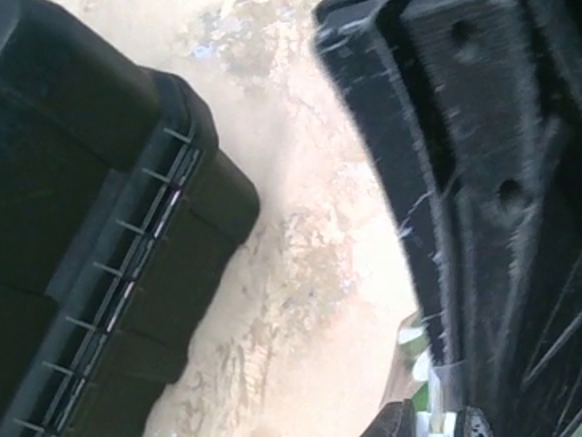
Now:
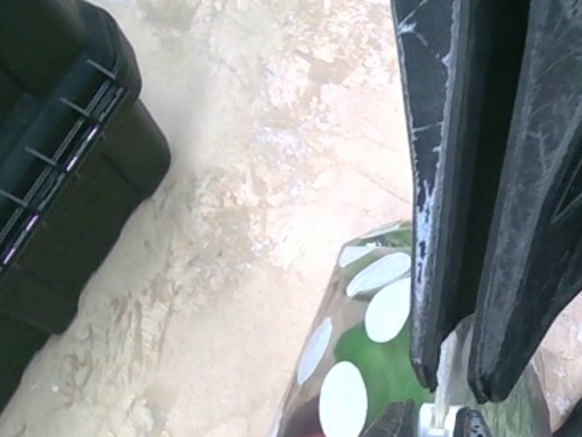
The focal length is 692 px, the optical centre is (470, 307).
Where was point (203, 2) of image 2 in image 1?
[280, 45]
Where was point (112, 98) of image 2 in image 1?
[190, 161]
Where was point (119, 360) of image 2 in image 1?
[227, 405]
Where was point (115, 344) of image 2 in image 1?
[223, 390]
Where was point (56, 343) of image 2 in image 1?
[172, 392]
